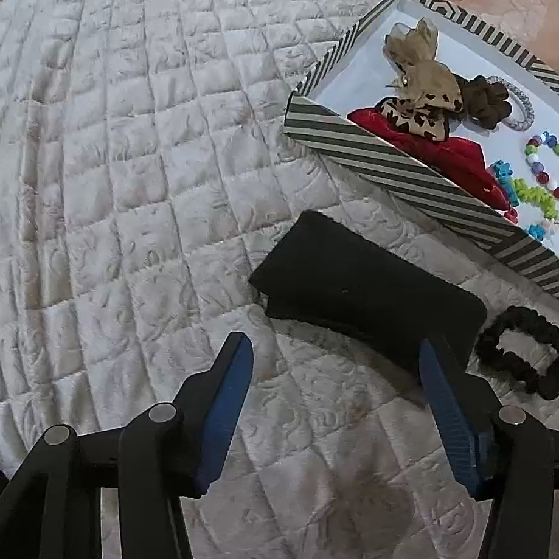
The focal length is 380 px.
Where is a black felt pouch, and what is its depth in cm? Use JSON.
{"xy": [327, 277], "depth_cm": 16.2}
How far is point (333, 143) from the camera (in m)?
0.204
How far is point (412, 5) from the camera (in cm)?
30.4
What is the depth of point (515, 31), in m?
0.336
